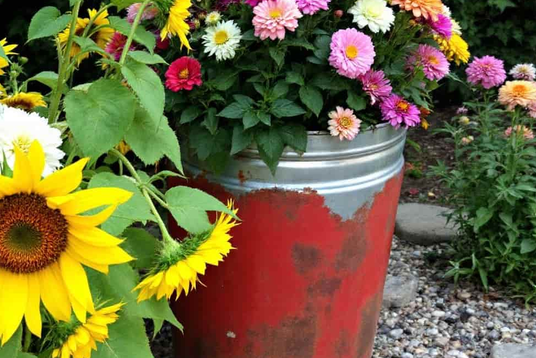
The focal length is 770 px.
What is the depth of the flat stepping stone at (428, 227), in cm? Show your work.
Opposite edges: (394, 228), (455, 228)
Real span ≈ 27.0 cm
Span in pixels = 455 − 394 = 61 px
Distance from the camera = focal length × real span ÷ span in pixels = 770 × 27.0 ÷ 61 = 340.8 cm
